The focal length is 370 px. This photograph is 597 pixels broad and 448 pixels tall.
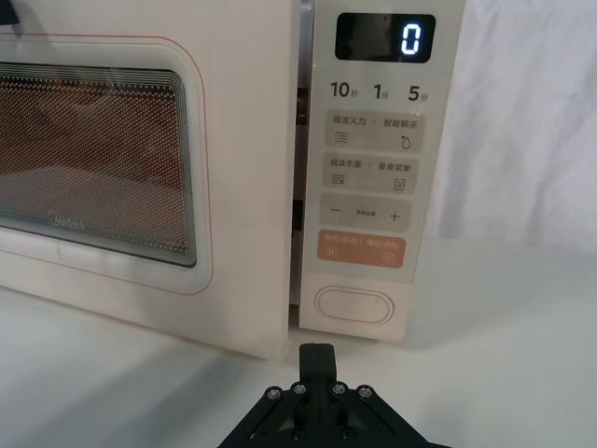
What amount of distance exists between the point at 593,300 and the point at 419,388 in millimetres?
247

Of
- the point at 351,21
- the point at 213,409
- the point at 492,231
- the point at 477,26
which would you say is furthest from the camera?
the point at 492,231

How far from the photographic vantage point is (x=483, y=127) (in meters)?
0.51

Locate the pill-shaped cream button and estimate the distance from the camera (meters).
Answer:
[354, 304], 0.267 meters

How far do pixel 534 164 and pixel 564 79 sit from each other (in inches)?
4.39

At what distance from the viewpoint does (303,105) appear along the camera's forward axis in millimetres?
224

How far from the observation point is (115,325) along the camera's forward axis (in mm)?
296

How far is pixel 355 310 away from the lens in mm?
269

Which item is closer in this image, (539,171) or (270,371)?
(270,371)

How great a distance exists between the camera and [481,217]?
1.829 ft

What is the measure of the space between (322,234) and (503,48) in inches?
15.90

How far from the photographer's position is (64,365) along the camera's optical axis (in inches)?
10.07

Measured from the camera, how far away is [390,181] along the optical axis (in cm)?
22.7

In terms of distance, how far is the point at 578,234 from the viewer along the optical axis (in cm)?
53.2

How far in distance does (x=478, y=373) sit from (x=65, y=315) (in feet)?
1.08

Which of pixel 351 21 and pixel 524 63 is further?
pixel 524 63

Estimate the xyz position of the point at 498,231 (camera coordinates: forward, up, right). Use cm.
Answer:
(55.9, -0.9, 30.7)

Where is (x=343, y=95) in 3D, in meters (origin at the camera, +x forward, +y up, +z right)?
(0.214, 0.076, 0.027)
